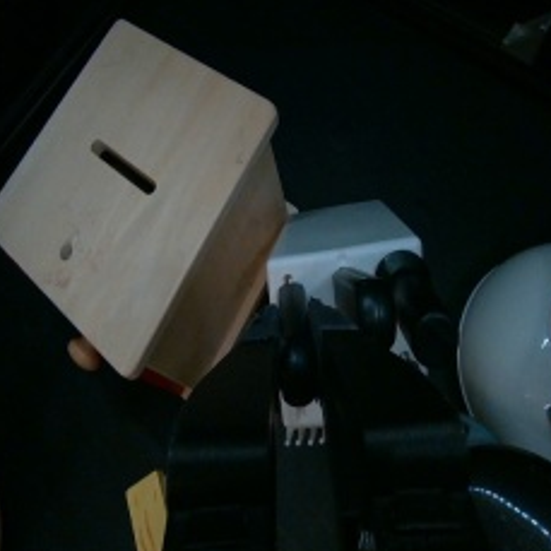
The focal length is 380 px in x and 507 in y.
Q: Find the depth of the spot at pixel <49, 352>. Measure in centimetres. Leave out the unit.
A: 37.0
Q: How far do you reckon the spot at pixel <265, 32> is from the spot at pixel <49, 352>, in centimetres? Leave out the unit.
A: 34.0
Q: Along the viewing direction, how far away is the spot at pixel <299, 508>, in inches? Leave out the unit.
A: 11.2
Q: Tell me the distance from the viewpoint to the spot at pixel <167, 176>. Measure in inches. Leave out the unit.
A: 9.7
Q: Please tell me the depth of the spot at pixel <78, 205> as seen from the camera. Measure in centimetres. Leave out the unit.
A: 25.7
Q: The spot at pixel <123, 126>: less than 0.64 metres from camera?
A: Yes
